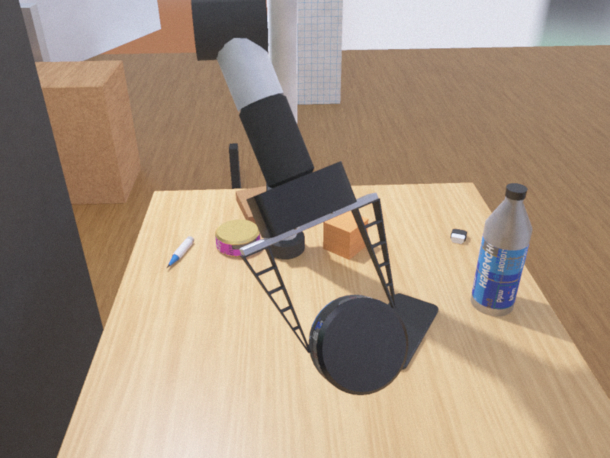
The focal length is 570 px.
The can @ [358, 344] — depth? About 19.5 in.
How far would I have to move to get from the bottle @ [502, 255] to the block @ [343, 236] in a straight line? About 11.5 in.
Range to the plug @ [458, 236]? About 43.3 in.
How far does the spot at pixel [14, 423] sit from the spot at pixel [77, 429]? About 13.8 in.
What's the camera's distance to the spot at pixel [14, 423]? About 39.7 in.
